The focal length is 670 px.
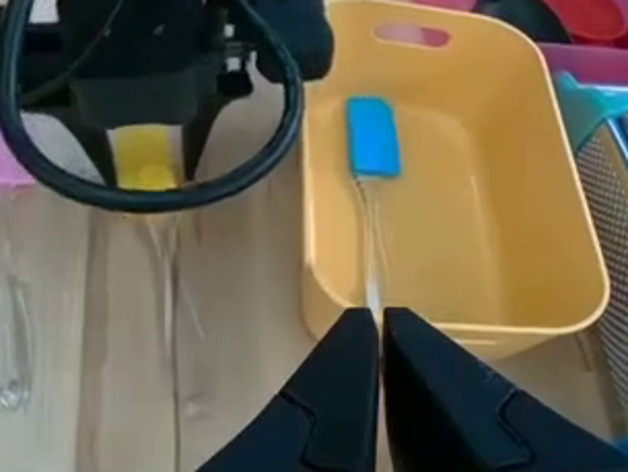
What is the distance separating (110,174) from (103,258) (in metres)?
0.047

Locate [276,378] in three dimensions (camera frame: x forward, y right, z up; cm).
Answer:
(34.1, -1.9, -7.2)

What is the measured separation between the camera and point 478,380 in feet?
0.258

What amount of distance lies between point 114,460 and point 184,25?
0.634 ft

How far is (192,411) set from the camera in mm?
324

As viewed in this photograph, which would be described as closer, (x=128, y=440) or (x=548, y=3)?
(x=128, y=440)

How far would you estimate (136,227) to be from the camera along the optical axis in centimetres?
36.9

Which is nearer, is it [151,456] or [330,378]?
[330,378]

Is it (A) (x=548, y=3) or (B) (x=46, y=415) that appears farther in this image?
(A) (x=548, y=3)

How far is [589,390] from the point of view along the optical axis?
0.371m

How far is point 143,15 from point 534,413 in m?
0.204

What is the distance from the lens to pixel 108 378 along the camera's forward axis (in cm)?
32.4

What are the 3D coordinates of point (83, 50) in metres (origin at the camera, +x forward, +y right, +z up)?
(0.235, -0.080, 0.065)

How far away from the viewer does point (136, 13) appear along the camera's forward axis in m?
0.230

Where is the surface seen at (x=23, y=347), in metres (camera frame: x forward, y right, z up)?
(0.324, -0.139, -0.053)

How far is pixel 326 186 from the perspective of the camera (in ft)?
1.331

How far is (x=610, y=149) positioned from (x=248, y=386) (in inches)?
9.34

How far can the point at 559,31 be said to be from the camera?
0.496 meters

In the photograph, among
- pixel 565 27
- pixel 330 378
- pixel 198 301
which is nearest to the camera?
pixel 330 378

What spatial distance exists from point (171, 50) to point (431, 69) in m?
0.222

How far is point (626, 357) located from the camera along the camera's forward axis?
33.6 cm

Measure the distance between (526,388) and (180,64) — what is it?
0.825 feet

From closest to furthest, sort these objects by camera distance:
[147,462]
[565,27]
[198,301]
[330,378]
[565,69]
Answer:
1. [330,378]
2. [147,462]
3. [198,301]
4. [565,69]
5. [565,27]
